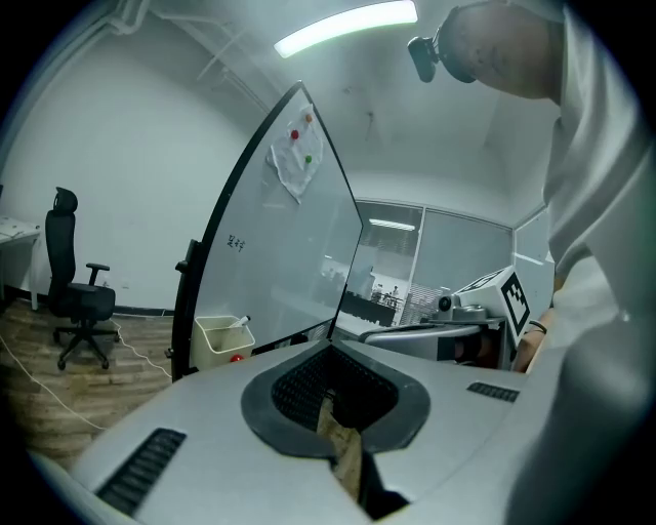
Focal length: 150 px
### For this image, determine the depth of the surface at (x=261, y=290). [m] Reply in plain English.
0.46m from the camera.

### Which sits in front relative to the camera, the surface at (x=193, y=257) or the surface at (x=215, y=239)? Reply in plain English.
Closer: the surface at (x=193, y=257)

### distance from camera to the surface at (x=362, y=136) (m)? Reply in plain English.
Close to 2.27m.

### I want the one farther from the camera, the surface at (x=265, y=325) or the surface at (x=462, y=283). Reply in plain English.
The surface at (x=462, y=283) is the farther one.

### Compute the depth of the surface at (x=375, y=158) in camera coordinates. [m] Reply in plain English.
Close to 2.21m.

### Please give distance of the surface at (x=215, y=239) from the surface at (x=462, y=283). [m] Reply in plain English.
They're about 2.21m apart.

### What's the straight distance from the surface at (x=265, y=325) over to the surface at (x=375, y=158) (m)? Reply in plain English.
Looks like 2.80m.

